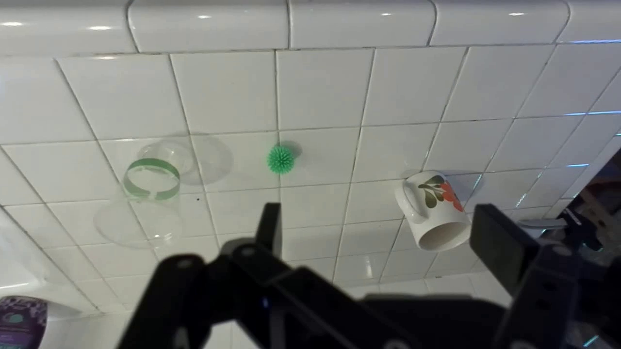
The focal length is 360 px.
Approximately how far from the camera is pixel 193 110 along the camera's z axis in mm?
425

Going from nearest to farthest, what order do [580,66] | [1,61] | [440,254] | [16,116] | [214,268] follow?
[214,268] → [1,61] → [16,116] → [580,66] → [440,254]

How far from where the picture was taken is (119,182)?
0.497m

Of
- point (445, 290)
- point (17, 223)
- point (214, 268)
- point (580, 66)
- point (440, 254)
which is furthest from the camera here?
point (445, 290)

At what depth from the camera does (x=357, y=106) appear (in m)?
0.452

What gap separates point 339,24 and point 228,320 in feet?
1.092

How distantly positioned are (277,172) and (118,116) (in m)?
0.205

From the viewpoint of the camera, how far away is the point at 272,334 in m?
0.099

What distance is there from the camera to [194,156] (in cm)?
47.8

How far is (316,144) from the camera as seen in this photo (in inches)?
19.28

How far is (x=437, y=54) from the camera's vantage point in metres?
0.412

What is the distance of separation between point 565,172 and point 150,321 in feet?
2.352

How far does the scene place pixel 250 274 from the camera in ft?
0.341

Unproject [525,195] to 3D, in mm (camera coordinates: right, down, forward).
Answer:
(390, 36, 650)

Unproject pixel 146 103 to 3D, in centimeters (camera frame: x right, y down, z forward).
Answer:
(-19.0, -8.3, 41.1)

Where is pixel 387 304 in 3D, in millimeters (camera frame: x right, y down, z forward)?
(20, 34, 94)

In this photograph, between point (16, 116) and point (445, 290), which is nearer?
point (16, 116)

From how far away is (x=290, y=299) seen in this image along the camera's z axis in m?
0.087

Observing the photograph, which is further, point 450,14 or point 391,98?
point 391,98

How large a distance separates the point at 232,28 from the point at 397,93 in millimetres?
210

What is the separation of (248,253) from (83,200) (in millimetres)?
504

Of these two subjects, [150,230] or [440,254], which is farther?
[440,254]

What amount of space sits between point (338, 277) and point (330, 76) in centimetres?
51.0
